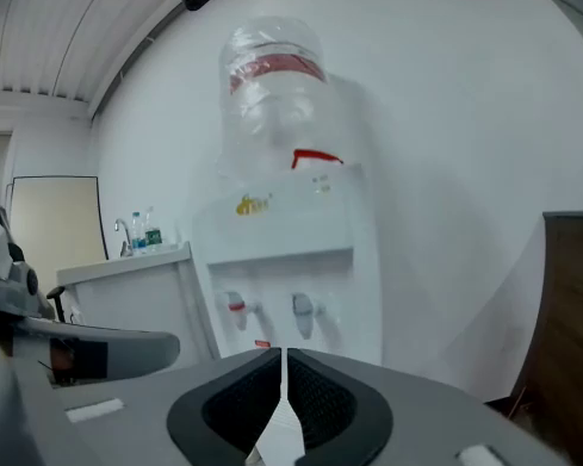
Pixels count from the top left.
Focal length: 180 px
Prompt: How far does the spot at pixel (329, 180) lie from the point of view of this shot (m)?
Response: 0.199 m

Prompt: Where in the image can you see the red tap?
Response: (235, 305)

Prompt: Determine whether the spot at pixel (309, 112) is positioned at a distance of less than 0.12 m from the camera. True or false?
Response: False

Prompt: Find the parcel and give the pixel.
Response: Parcel not visible

